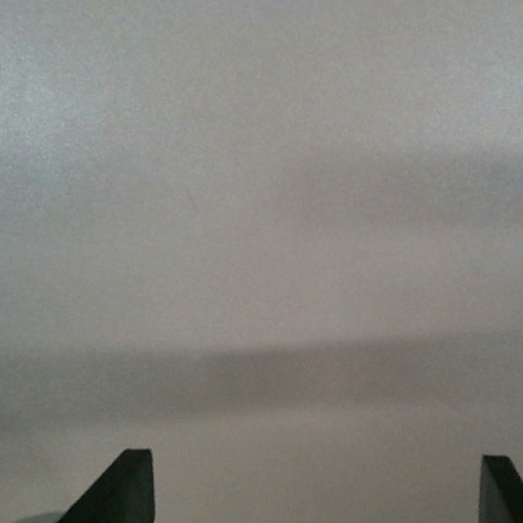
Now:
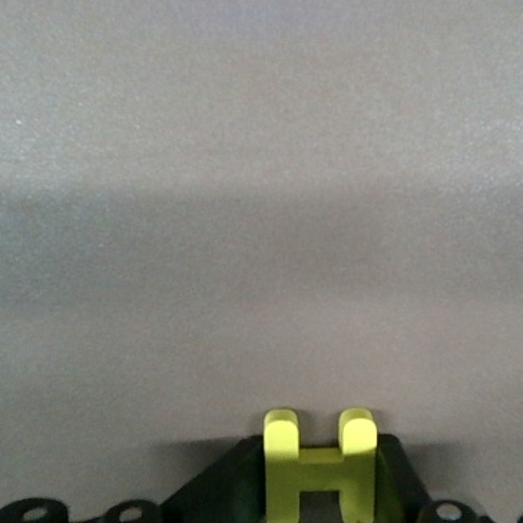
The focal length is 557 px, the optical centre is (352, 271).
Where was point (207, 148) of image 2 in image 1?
out of view
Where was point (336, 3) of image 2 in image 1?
out of view
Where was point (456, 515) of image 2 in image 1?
on the gripper
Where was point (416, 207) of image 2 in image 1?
out of view
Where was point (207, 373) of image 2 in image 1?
out of view
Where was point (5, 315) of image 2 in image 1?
out of view
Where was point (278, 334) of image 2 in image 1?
out of view
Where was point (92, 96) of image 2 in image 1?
out of view
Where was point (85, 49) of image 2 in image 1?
out of view
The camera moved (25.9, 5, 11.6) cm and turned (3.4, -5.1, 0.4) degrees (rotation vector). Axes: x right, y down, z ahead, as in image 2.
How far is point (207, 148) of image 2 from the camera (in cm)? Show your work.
In image 1: out of view, so can't triangulate
Depth ~ 13.9 cm
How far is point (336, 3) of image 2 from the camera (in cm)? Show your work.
In image 1: out of view, so can't triangulate
Depth ~ 13.5 cm
